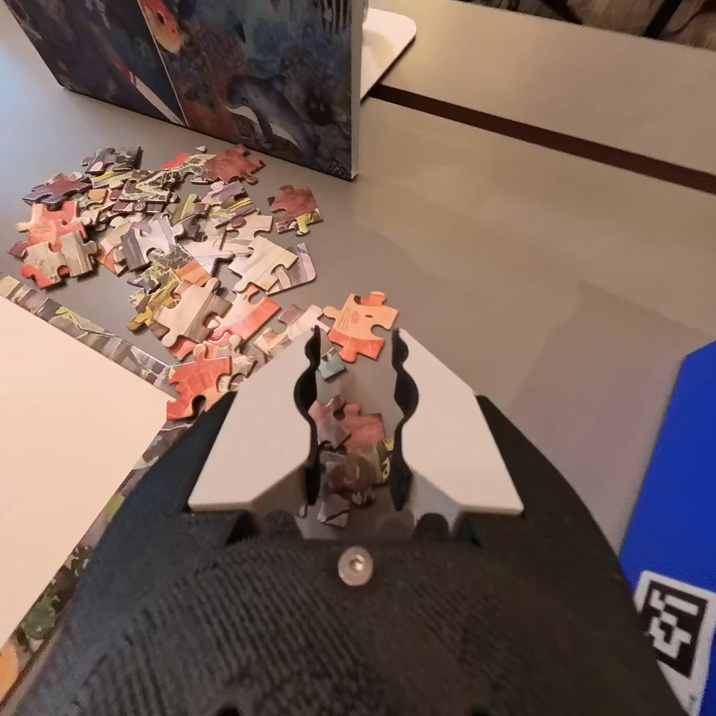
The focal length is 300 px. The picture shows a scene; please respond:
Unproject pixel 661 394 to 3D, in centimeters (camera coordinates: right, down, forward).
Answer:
(15.7, 1.9, 15.5)

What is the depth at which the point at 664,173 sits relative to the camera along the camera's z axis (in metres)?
0.211

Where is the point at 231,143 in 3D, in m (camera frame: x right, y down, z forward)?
(-0.102, -0.173, 0.242)

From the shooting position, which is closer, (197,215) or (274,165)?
(197,215)

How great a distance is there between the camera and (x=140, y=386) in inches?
6.61

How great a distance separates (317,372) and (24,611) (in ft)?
0.540

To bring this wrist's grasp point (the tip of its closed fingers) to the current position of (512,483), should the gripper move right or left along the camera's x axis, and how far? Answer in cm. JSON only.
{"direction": "right", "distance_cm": 3.4}

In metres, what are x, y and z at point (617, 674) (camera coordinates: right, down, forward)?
(0.034, 0.042, 0.040)

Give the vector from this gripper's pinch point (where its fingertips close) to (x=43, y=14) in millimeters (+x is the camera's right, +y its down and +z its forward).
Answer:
(-235, -243, 72)

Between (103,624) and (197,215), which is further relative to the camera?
(197,215)

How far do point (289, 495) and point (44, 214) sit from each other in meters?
0.276

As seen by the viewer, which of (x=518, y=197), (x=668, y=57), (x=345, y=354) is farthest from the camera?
(x=668, y=57)

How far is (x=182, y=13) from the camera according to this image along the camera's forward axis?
0.182 m

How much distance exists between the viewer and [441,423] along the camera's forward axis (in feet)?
0.270

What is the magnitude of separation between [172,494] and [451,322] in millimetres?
154

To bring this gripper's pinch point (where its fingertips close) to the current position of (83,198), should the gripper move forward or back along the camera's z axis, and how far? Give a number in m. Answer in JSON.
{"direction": "forward", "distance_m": 0.065}

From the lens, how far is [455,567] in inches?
1.95

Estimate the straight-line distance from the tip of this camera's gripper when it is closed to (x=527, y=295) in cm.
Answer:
10.7

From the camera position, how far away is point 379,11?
0.302m

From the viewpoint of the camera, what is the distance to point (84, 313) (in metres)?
0.188

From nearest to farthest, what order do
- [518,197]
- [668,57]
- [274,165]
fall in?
[518,197]
[274,165]
[668,57]

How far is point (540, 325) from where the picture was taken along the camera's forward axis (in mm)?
172

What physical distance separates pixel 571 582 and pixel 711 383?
0.147m

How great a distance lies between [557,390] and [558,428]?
20 mm

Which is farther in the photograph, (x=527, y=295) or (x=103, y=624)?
(x=527, y=295)

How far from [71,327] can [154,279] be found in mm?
56

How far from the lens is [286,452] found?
0.074m
